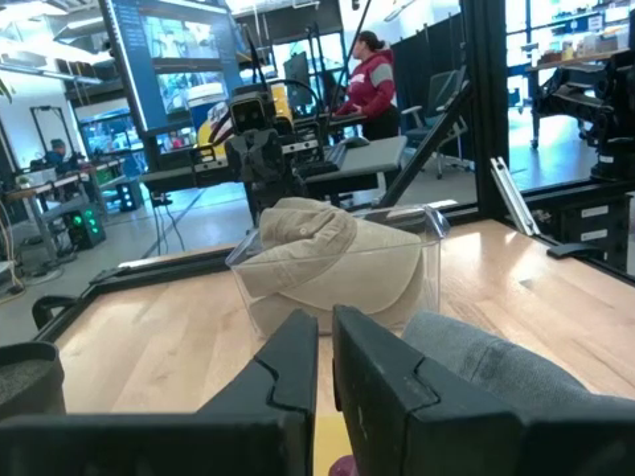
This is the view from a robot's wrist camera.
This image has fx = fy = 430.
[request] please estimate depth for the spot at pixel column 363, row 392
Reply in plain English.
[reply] From where the picture was taken, the spot at pixel column 363, row 392 is about 0.080 m away.
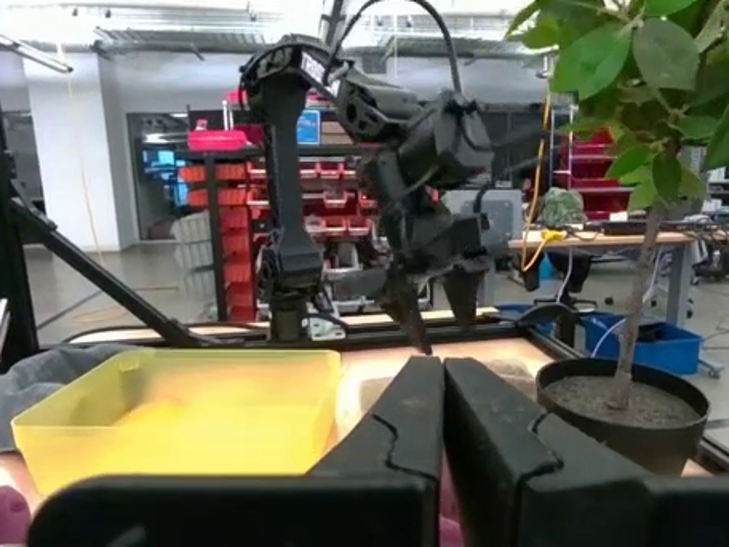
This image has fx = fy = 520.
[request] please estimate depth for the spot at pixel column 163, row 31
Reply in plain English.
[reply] From where the picture was taken, the spot at pixel column 163, row 31 is about 4.732 m away.
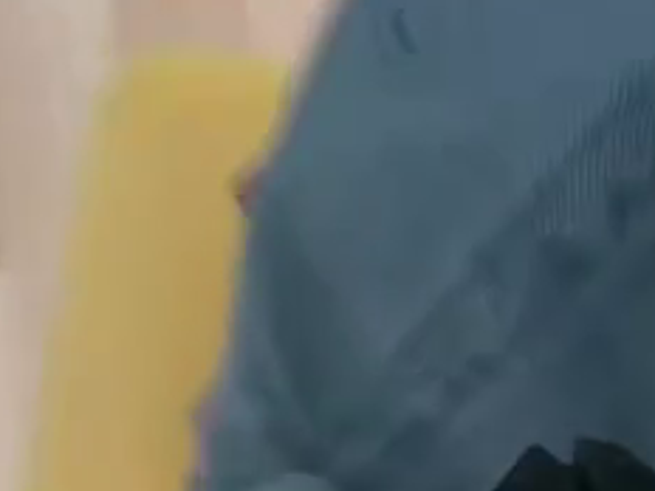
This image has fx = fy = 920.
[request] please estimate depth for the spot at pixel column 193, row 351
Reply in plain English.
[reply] From where the picture was taken, the spot at pixel column 193, row 351 is about 0.291 m away.
